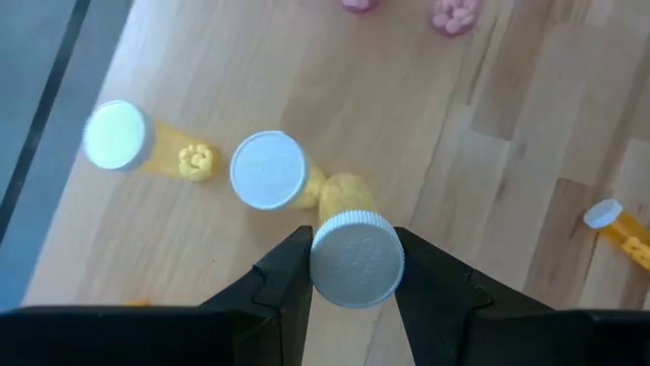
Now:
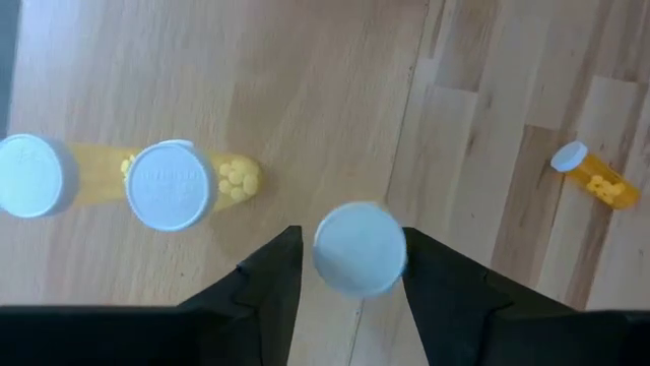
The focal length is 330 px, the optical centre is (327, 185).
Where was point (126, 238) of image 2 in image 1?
[169, 220]
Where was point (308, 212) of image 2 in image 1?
hidden
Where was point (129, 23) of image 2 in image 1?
[210, 38]
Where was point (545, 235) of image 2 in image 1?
[575, 293]
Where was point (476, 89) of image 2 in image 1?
[509, 138]
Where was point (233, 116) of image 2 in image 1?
[283, 122]
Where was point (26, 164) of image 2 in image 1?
[116, 126]
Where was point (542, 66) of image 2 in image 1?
[577, 124]
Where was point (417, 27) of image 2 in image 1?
[458, 62]
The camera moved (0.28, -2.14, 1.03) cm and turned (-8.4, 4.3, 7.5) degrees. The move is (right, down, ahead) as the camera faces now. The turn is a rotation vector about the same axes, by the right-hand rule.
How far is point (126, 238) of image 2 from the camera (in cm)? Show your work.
Match in image 1: (169, 220)
Lens distortion: small
Without the rotation = (169, 220) rotated by (8.4, -4.3, -7.5) degrees = (142, 195)
Disparity in y = 195 - 238 = -43 px
Pixels from centre = 195 - 185 = 10 px
Depth = (focal length * move down - pixels from centre * move ahead) / disparity = (330 * (-2.14) - 10 * 1.03) / (-43) = (-706.2 - 10.3) / (-43) = -716.5 / (-43) = 16.7 cm
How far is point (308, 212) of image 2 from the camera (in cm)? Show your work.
Match in image 1: hidden, so can't triangulate
Estimated depth: about 15.4 cm
